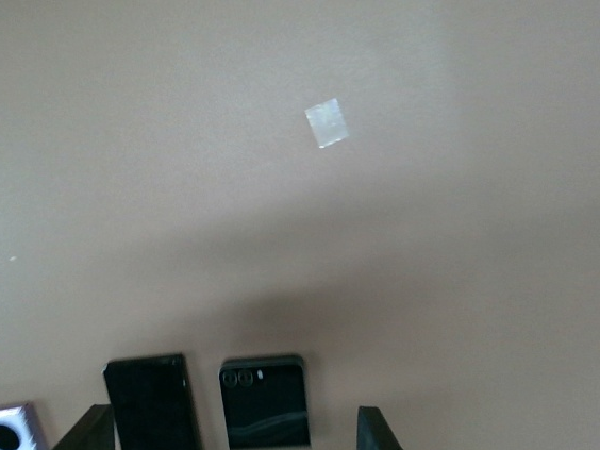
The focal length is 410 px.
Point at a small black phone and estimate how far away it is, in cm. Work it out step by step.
Position in the image: (263, 388)
Edges: (223, 405), (306, 399)
Span in pixels = sqrt((306 - 223)^2 + (405 - 399)^2) = 83 px
Actual span ≈ 7.0 cm
Depth = focal length * actual span / span in pixels = 410 * 7.0 / 83 = 34.6 cm
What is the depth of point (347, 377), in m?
0.352
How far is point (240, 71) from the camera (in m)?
0.300
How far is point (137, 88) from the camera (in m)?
0.307
